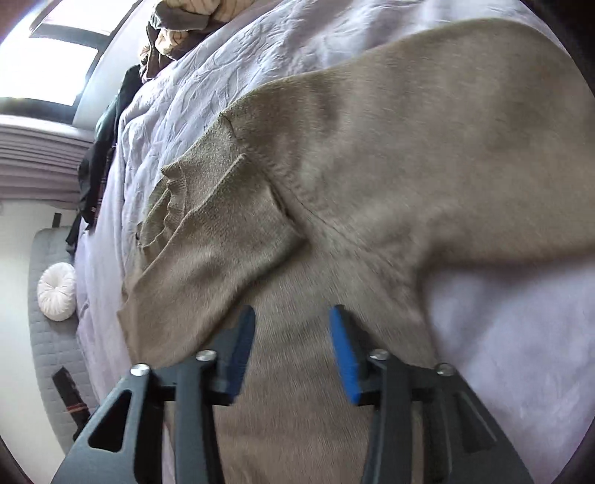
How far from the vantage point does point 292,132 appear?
14.9cm

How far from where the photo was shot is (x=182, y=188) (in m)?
0.224

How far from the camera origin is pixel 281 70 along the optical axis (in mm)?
148

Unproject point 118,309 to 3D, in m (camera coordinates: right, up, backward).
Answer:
(-0.378, -0.122, -0.382)

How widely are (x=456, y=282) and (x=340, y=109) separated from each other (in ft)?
0.402

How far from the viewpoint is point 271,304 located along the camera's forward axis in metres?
0.157

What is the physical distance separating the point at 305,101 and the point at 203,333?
0.214 m

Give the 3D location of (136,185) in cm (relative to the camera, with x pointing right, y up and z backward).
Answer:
(-27.4, 12.0, -32.3)

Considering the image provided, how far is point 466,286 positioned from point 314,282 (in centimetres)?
8.8

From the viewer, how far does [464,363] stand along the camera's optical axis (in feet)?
0.267

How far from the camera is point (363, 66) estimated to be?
11.0 cm

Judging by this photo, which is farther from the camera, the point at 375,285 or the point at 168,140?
the point at 168,140

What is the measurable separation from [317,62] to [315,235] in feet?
0.451

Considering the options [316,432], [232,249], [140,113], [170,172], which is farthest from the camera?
[140,113]

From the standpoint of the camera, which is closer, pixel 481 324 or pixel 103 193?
pixel 481 324

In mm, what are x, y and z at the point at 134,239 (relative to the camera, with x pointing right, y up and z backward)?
(-271, 25, -325)

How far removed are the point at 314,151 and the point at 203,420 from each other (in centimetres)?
15.1

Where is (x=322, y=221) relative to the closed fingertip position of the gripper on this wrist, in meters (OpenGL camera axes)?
(0.017, 0.056, -0.008)

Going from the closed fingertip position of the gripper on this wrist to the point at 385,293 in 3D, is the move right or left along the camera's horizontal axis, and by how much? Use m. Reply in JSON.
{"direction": "right", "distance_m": 0.046}

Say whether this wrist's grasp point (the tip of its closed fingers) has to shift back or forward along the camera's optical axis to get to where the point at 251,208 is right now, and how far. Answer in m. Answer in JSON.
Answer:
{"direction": "forward", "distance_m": 0.038}

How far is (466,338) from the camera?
84mm

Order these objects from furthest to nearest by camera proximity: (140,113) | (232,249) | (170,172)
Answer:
(140,113) > (170,172) > (232,249)

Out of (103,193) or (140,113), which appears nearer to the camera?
(140,113)

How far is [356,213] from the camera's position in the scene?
0.398 feet

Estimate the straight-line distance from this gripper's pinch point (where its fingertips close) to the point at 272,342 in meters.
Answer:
0.038

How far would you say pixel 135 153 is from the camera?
0.365 m

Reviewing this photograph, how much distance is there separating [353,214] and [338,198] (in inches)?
0.55
